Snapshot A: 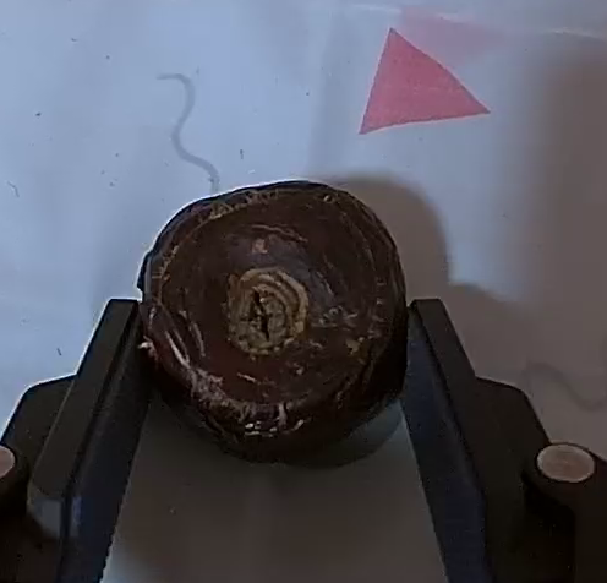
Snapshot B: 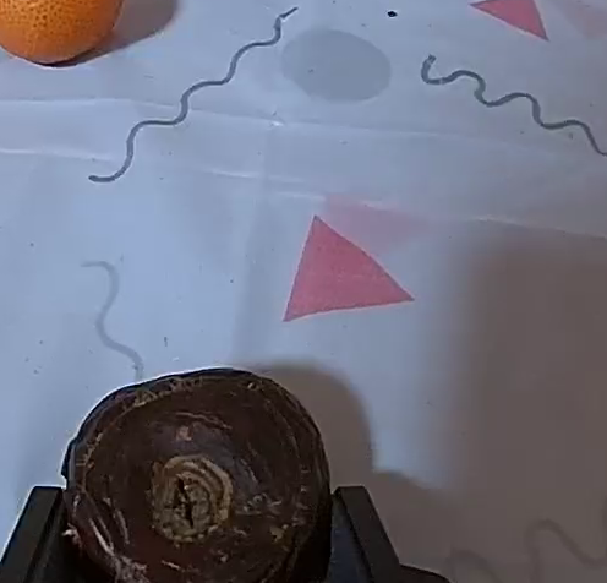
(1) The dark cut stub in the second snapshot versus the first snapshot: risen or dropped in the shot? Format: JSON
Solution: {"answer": "dropped"}
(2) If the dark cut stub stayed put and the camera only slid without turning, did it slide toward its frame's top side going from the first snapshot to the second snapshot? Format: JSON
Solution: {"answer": "yes"}
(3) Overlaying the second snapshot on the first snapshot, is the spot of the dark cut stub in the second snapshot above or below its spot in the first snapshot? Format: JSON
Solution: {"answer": "below"}
